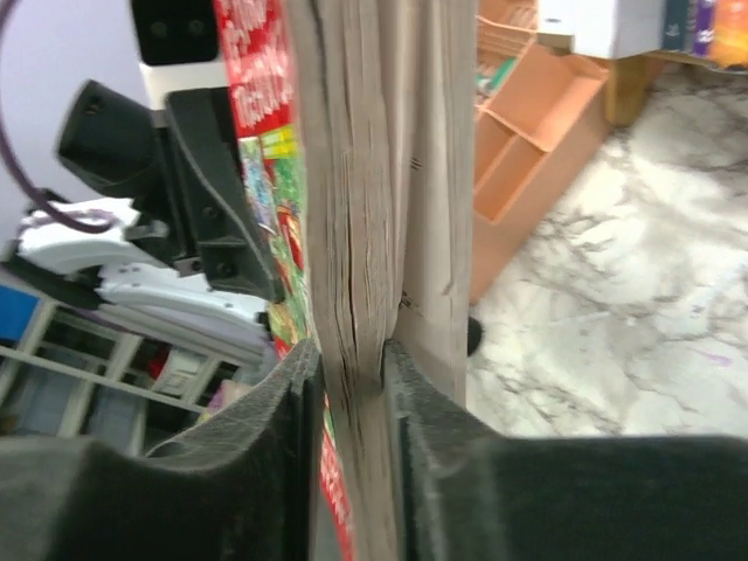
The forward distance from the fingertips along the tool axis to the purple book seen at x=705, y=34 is 17 centimetres.
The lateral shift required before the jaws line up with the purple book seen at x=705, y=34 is 17 centimetres right.
